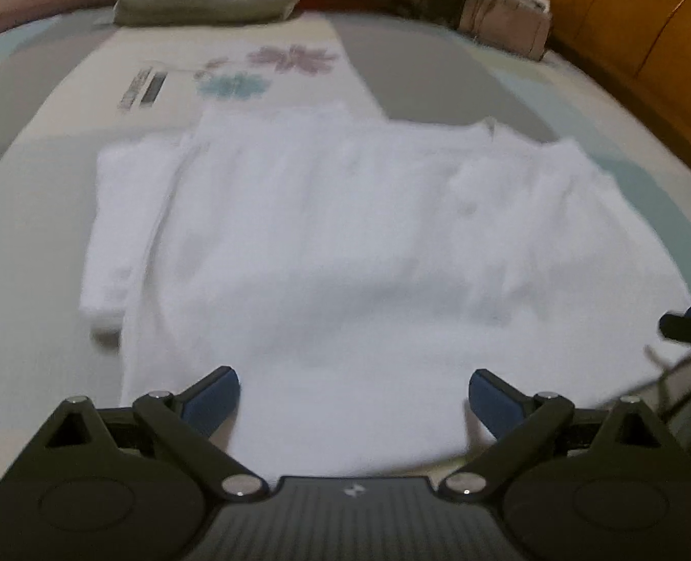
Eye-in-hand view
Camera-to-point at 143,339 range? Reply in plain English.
Around 146 mm.

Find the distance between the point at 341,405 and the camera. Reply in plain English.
That's 155 mm.

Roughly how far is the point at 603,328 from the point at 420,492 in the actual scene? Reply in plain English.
approx 213 mm

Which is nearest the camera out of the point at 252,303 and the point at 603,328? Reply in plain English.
Going with the point at 252,303.

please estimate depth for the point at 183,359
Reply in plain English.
That's 148 mm.

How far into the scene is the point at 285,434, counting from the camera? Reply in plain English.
144 mm or so.

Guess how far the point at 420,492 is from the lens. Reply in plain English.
It's about 60 mm away.

